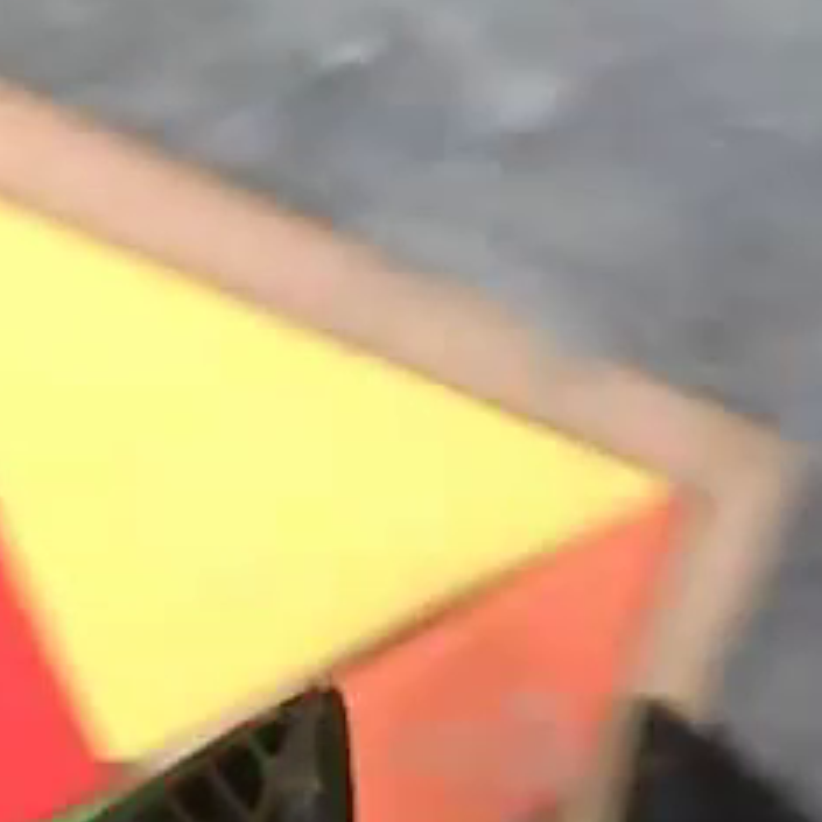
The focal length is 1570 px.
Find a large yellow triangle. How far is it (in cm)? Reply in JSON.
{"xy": [222, 494], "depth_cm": 16.9}
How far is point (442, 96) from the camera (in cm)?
17.3
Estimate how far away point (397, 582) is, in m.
0.177
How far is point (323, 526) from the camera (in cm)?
17.3
